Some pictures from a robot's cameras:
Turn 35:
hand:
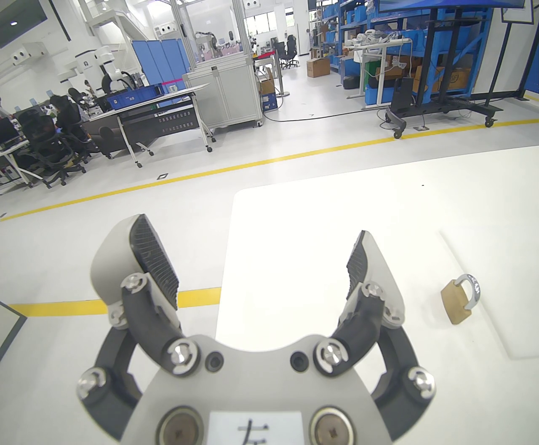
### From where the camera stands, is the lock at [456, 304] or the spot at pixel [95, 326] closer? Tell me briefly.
The lock at [456, 304] is in front.

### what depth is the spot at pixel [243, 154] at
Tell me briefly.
Approximately 214 centimetres.

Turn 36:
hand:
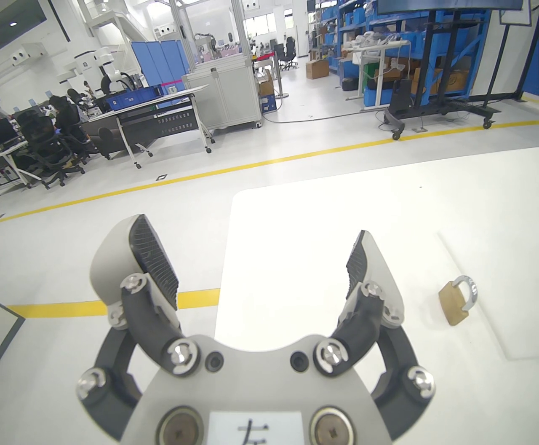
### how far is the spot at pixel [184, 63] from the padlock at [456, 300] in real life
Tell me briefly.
Approximately 451 centimetres.

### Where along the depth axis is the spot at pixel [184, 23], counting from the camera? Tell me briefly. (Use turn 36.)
It's about 297 centimetres away.

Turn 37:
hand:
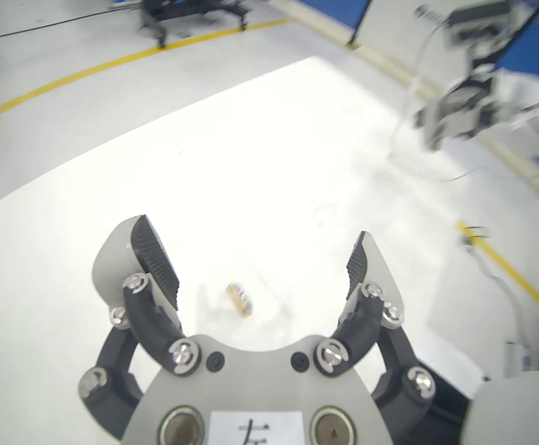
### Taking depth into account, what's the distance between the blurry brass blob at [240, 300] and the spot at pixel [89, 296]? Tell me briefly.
Around 19 centimetres.

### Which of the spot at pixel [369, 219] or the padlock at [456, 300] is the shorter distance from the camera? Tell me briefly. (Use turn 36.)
Going with the padlock at [456, 300].

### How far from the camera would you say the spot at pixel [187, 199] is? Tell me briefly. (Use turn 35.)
Roughly 173 centimetres from the viewpoint.

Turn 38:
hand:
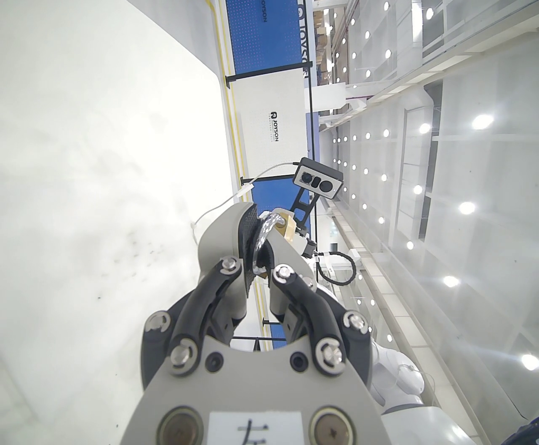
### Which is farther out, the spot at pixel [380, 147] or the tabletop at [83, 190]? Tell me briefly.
The spot at pixel [380, 147] is further away.

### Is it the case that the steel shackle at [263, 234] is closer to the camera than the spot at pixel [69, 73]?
yes

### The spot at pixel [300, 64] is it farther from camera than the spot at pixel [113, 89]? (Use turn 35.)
yes

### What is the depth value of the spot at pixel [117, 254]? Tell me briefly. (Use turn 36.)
I'd say 8 centimetres.

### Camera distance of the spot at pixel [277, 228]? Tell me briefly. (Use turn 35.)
41 centimetres from the camera.

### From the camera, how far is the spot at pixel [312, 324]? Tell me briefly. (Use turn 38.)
Close to 7 centimetres.

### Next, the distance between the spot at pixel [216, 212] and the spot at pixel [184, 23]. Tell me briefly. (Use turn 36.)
Around 350 centimetres, point to point.

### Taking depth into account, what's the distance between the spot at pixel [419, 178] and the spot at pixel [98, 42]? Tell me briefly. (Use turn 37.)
Estimated: 223 centimetres.

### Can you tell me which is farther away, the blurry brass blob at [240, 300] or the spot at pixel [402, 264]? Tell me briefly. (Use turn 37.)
the spot at pixel [402, 264]

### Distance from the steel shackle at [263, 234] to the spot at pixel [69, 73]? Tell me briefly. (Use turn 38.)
~25 centimetres

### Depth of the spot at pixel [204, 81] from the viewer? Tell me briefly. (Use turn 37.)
Looks like 137 centimetres.

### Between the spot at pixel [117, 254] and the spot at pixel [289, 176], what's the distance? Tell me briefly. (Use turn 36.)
~172 centimetres

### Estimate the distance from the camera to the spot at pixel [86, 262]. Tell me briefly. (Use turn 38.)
Estimated at 20 centimetres.

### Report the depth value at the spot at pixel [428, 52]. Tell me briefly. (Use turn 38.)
The depth is 342 centimetres.

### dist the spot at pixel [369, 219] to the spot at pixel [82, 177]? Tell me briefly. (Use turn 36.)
Around 362 centimetres.

